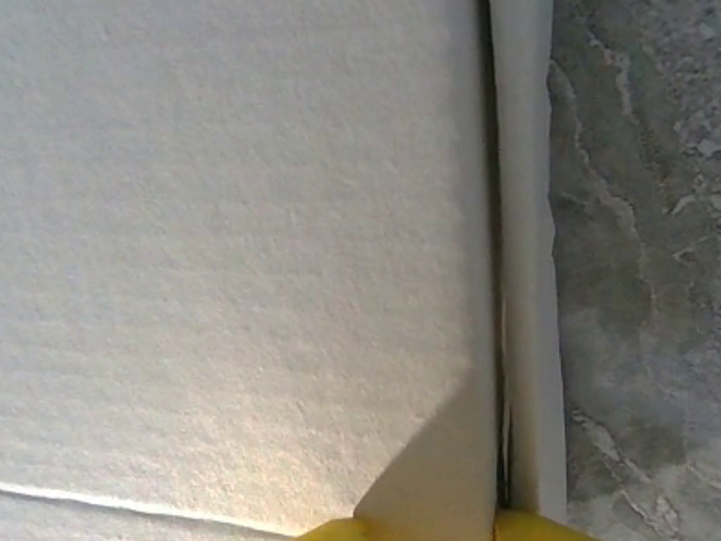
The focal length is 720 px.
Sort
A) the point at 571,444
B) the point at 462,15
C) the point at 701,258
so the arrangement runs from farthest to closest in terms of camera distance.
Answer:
the point at 571,444
the point at 701,258
the point at 462,15

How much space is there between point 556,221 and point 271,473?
0.177 ft

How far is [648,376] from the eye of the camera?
0.110 metres

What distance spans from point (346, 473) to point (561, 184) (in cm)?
5.0

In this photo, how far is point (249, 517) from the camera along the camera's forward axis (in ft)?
0.326

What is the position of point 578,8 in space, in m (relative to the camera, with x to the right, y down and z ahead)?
(0.028, -0.034, 0.091)

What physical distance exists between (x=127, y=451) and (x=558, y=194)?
0.234 ft

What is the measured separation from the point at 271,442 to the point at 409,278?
30mm

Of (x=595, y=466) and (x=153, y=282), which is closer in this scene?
(x=153, y=282)

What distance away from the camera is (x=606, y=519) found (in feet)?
0.411

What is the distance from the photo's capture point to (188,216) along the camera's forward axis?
0.089 m

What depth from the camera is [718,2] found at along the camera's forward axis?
0.278ft

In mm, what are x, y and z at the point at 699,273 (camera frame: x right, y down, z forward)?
(49, 0, 100)

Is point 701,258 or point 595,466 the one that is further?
point 595,466

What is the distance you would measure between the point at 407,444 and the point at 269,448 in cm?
1.9

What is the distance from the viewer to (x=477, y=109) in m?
0.080

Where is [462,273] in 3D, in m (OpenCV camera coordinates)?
(0.011, 0.000, 0.079)

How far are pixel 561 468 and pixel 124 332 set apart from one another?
70 mm

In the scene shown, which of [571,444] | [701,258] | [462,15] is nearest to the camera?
[462,15]

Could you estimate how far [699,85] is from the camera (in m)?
0.090

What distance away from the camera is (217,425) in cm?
9.6

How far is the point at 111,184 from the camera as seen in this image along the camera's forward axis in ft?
0.303

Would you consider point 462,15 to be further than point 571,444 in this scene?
No
